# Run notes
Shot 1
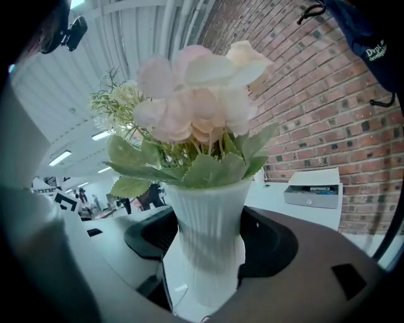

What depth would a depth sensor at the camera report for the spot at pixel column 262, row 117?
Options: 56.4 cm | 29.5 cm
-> 56.4 cm
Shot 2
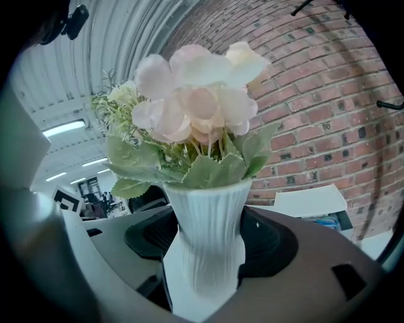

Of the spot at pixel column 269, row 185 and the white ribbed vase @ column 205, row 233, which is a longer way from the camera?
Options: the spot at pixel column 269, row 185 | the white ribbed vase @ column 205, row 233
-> the spot at pixel column 269, row 185
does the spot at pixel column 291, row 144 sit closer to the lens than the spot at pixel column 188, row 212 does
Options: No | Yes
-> No
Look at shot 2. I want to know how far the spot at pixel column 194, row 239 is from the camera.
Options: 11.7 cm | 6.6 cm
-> 6.6 cm
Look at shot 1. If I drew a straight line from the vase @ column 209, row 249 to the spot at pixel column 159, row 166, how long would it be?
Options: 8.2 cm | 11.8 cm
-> 8.2 cm
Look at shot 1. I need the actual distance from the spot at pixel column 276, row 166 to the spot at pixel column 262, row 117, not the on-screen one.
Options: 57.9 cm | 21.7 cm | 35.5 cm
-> 35.5 cm
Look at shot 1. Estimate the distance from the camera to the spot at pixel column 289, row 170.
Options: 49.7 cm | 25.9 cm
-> 49.7 cm
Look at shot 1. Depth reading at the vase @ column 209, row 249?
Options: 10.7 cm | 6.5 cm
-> 6.5 cm
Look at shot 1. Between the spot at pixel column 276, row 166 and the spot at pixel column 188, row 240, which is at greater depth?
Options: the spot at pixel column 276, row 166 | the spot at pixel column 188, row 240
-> the spot at pixel column 276, row 166
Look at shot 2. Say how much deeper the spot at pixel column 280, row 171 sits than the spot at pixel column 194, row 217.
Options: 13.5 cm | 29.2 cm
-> 29.2 cm
